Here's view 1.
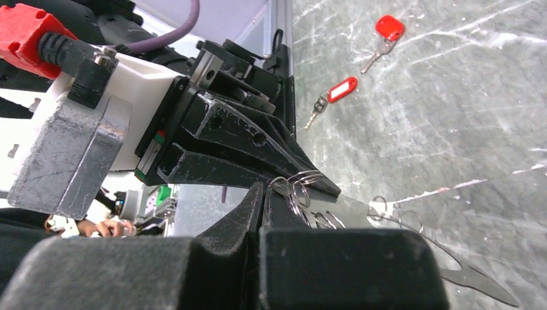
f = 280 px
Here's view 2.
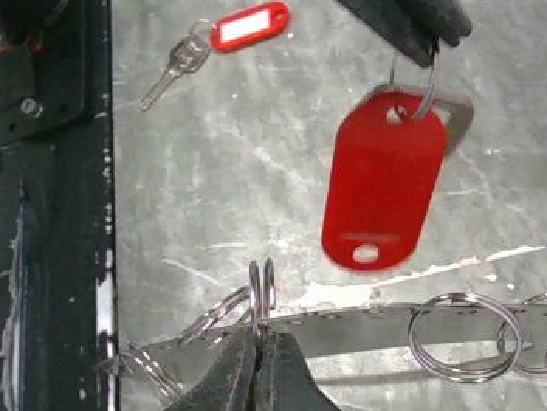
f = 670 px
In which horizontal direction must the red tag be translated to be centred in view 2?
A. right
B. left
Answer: B
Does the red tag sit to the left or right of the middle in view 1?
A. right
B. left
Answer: A
